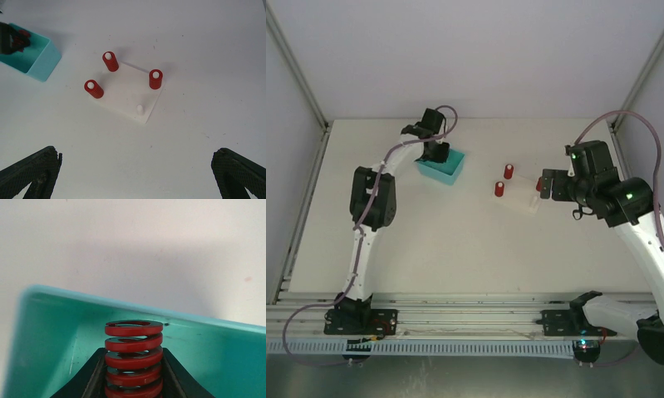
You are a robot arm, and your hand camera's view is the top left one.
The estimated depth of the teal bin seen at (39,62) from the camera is 40.0 centimeters.
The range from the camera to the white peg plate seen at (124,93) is 41.7 centimeters.
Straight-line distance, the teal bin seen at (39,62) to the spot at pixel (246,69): 52.5 centimeters.
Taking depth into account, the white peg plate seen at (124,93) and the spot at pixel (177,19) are 27.6 centimeters apart.
